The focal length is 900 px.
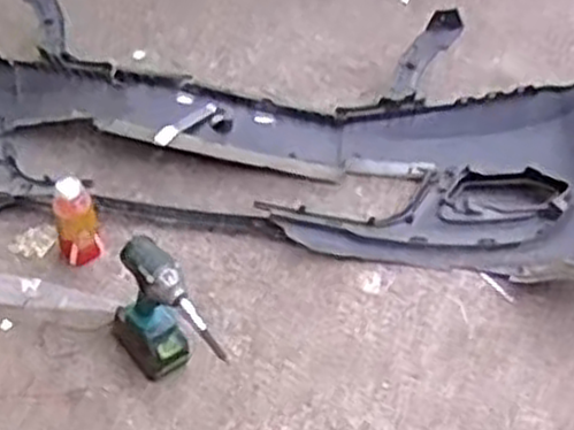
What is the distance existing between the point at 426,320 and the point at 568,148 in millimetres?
477

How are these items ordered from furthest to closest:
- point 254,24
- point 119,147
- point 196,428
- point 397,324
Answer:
point 254,24 > point 119,147 > point 397,324 > point 196,428

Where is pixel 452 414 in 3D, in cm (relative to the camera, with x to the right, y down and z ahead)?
(28.2, 34.1, 155.3)

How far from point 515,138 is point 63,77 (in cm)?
94.9

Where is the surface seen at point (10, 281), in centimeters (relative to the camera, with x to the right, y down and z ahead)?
(-50.0, 12.0, 160.3)

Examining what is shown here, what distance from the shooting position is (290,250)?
1731mm

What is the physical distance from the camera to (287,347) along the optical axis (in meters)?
1.609

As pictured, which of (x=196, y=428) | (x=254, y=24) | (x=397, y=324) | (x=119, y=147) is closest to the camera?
(x=196, y=428)

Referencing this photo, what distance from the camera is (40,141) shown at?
1875 millimetres

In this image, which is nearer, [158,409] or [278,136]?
[158,409]

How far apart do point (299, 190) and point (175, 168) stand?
0.842 feet

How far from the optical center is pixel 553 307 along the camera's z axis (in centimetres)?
168.9

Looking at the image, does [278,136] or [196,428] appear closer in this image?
[196,428]

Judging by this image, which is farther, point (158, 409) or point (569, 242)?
point (569, 242)

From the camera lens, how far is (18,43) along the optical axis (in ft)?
6.249

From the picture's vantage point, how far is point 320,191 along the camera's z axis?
1848mm

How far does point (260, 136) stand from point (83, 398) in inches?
26.27

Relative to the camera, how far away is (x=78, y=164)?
73.65 inches

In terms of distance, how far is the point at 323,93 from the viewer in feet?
6.733

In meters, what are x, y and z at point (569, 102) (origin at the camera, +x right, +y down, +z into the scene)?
(0.583, -0.232, 1.900)

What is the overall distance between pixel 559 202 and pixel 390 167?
0.338 metres

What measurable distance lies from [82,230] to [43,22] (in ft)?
1.917

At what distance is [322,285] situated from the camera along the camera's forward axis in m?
1.693
